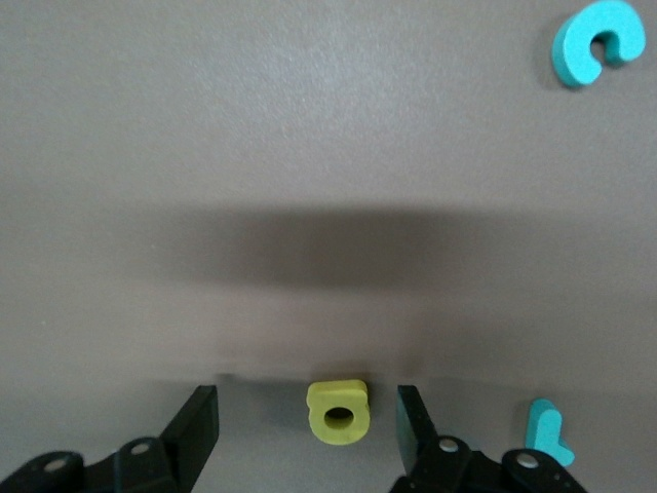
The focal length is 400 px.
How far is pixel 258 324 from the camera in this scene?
155 mm

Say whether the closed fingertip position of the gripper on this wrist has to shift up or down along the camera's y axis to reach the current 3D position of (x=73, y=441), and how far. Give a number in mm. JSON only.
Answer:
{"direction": "down", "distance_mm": 19}

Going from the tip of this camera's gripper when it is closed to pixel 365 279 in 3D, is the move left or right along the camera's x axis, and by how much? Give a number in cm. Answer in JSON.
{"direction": "right", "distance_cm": 2.3}

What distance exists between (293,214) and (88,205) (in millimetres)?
76

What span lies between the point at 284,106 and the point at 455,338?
10.7 centimetres

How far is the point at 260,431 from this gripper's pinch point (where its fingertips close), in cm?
2.4

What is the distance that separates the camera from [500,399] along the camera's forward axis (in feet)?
0.524

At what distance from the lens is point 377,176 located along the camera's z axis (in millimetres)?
142

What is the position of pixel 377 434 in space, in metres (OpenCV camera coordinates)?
(0.019, 0.077, 0.165)

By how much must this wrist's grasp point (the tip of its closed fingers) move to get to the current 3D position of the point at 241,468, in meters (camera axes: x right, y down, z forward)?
(-0.028, 0.032, 0.006)

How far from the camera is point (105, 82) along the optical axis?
0.450ft

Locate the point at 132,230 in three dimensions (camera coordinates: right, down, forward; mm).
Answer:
(-75, -8, 148)

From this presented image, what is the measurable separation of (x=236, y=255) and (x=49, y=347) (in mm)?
88

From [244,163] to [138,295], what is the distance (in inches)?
2.62

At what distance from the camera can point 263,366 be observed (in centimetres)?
15.9

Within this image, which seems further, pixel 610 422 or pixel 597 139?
pixel 610 422

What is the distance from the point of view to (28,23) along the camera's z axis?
134 millimetres

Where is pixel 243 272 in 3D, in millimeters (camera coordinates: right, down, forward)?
(-33, 8, 151)

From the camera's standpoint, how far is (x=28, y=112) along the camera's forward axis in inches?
5.51

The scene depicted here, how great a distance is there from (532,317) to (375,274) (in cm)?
6.3

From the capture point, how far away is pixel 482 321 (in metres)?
0.153

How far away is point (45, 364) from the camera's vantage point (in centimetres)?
16.1

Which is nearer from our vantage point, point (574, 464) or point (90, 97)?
point (90, 97)

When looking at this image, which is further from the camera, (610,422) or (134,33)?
(610,422)

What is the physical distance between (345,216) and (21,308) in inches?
5.26
